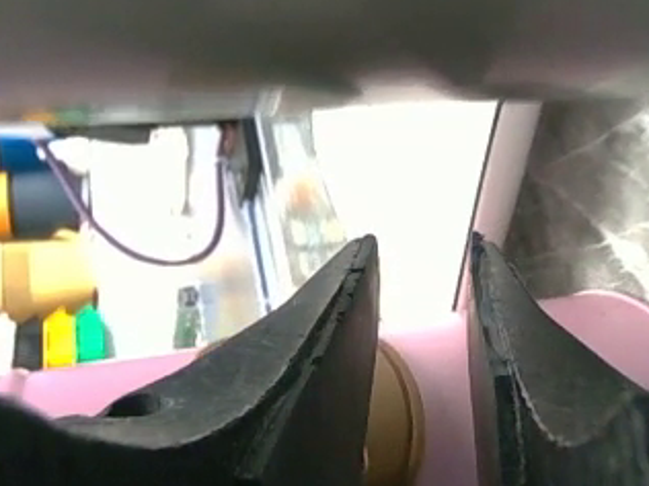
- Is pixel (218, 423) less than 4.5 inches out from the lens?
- Yes
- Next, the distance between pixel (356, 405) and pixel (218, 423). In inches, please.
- Around 2.4 inches
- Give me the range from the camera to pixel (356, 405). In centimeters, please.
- Around 12.8 centimeters
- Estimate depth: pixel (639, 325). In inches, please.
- Around 6.9 inches
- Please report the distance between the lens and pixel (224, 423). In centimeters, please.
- Around 6.9 centimeters
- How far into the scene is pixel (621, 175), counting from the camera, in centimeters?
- Around 18.7 centimeters
